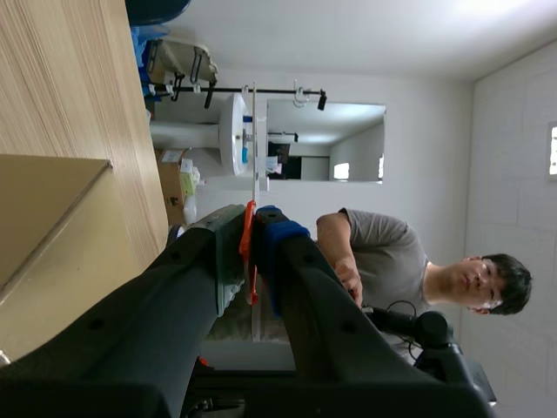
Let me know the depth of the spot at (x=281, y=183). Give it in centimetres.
243.1

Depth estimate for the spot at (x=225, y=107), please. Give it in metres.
2.075

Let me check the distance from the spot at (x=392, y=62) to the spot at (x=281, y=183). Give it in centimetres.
106.3

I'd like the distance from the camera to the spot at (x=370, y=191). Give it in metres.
2.427

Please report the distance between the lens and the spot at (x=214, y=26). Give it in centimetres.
175.1

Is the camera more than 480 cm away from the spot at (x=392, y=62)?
no

